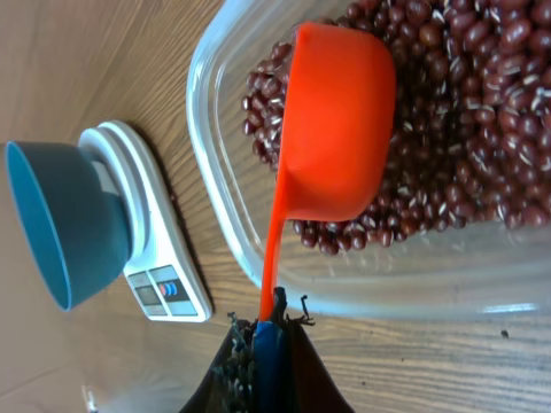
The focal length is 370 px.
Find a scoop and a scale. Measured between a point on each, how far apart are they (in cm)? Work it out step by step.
Scoop: pixel (340, 103), depth ≈ 10.3 cm
Scale: pixel (161, 273), depth ≈ 37.1 cm
Gap in the image plane ≈ 16.5 cm
Depth gap = 37.1 - 10.3 = 26.8 cm
Distance = sqrt(gap in the image plane^2 + depth gap^2) = sqrt(16.5^2 + 26.8^2) = 31.5 cm
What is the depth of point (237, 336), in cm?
7.9
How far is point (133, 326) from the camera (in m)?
0.555
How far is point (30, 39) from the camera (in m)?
0.571
